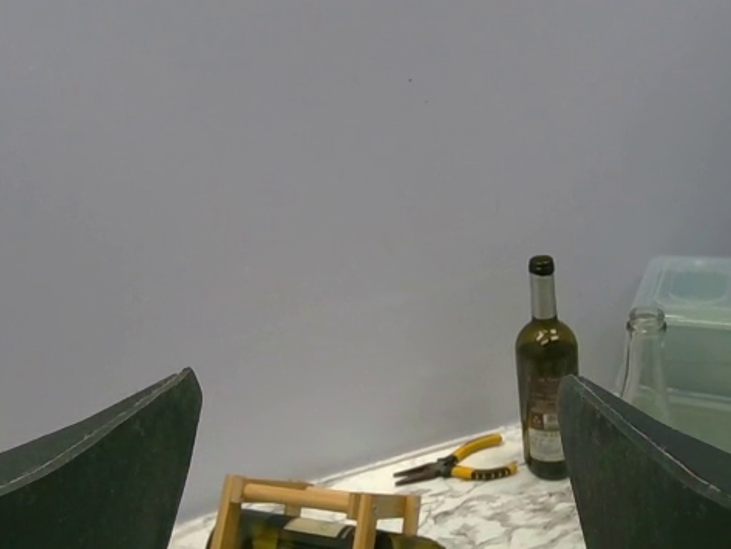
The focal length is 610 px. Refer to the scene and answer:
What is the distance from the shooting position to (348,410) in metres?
0.82

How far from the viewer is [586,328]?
33.77 inches

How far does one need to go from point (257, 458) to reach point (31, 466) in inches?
30.15

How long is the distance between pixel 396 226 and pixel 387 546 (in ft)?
1.28

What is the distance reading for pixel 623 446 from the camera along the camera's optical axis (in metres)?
0.10

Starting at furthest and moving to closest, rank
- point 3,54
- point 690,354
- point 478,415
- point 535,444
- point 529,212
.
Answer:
point 478,415, point 529,212, point 535,444, point 690,354, point 3,54

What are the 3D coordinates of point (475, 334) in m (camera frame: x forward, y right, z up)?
(0.823, 0.151, -0.083)

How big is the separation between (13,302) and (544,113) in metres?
0.65

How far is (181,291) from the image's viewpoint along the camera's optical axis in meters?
0.72

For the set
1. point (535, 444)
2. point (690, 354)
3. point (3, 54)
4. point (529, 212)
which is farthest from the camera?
point (529, 212)

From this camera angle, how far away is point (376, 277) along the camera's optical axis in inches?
30.13

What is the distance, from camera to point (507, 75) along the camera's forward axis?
713 mm

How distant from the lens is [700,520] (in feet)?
0.24

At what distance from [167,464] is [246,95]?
589 millimetres

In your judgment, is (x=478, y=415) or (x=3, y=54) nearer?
(x=3, y=54)

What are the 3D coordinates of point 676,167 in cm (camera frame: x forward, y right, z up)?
(80.0, 42.0, 14.4)

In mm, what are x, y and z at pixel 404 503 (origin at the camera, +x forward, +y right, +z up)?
(528, 34, -204)

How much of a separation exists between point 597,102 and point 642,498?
2.428ft

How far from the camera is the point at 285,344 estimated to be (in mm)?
770

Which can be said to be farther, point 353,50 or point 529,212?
point 529,212

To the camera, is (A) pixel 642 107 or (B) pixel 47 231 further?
(A) pixel 642 107

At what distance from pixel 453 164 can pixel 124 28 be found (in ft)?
1.24

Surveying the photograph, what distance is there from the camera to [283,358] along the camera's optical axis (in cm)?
77.6
